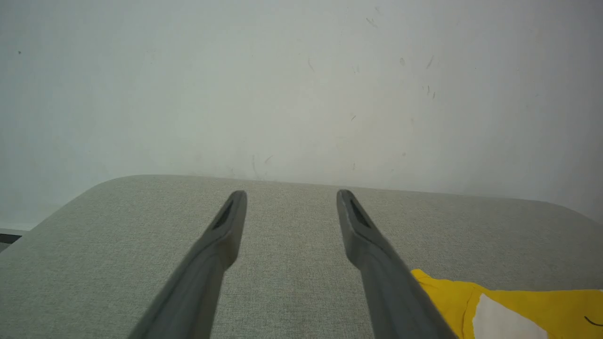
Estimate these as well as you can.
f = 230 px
What's the depth to the spot at pixel <488, 187>?
It's about 615 mm away.
What distance is the spot at pixel <294, 211> from the camera at?
It's roughly 336 mm from the lens.
What's the spatial distance between the spot at pixel <294, 211> and the spot at pixel <145, 204>?
About 216 mm apart.
Tell me if the spot at pixel <462, 201> is nearer to the camera than 200 mm. Return a boolean.
False
Quick sanity check: the spot at pixel <145, 204> more than 200 mm out from the camera? Return a boolean.
True
Depth ordering question: the spot at pixel <285, 316> in front of the spot at pixel <49, 118> relative to the camera? Return a boolean.
True
In the actual world, the spot at pixel <488, 187> is how far from the spot at pixel <462, 201>?
Looks like 336 mm.
Give me the depth of the spot at pixel <182, 167>.
It's about 610 mm away.
